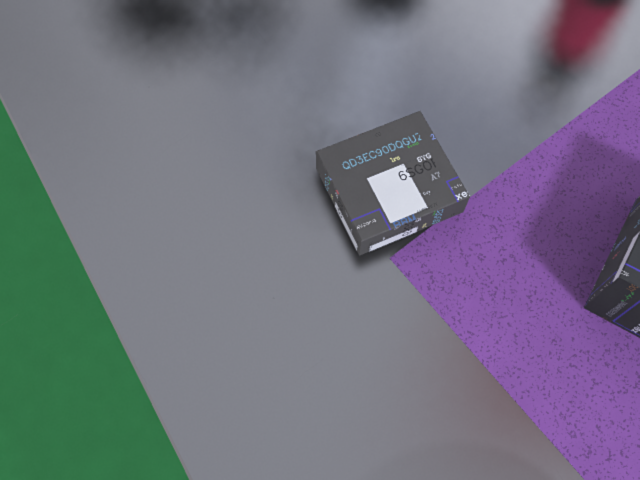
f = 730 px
- required jaw opening for the box at column 390, row 182 (inches): 3.3
- the box at column 390, row 182 z-depth (inches): 19.9
